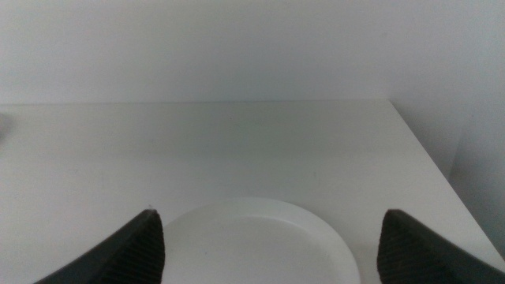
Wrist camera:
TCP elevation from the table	160 mm
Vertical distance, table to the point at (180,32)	124 mm
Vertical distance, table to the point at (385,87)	24 mm
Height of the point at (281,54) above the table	86 mm
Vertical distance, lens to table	246 mm
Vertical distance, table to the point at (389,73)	49 mm
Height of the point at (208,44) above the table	104 mm
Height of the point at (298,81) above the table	37 mm
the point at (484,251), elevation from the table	0 mm
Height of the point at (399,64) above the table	66 mm
